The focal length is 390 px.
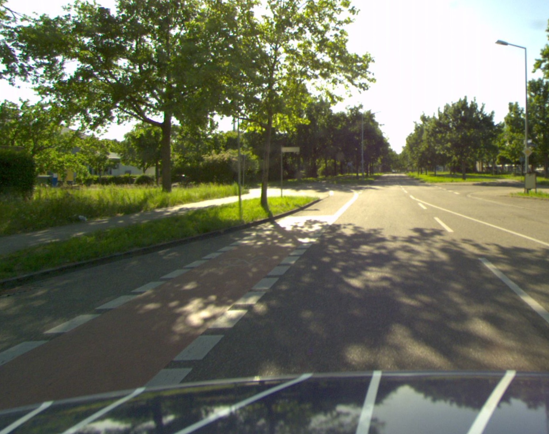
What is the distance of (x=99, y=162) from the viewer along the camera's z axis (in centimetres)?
5761

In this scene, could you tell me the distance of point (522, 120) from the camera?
128 feet

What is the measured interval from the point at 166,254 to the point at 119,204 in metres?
9.56

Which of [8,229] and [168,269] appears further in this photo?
[8,229]

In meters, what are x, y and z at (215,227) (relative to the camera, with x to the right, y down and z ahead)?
(-1.50, 0.25, 12.46)

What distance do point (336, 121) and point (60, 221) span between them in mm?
48531

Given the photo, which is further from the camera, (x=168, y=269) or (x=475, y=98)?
(x=475, y=98)

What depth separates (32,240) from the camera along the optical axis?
463 inches

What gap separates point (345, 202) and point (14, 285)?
15.3 meters

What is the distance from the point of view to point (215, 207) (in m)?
18.9

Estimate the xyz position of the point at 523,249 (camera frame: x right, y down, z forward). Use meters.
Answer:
(5.14, 0.74, 7.28)

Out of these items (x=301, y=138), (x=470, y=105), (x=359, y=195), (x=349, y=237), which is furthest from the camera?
(x=301, y=138)

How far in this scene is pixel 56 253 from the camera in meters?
9.52

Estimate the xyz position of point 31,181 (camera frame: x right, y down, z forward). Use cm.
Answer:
(-956, -164, 1962)

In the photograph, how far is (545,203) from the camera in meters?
15.6

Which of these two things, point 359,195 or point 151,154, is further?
point 151,154

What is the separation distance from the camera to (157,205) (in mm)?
19364

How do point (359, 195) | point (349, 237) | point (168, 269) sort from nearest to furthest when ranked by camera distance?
point (168, 269) < point (349, 237) < point (359, 195)

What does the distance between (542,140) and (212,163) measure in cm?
3729

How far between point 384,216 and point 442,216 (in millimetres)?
2029

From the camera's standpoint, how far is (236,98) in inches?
580

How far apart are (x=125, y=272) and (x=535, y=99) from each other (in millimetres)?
47594

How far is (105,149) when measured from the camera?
58.6m
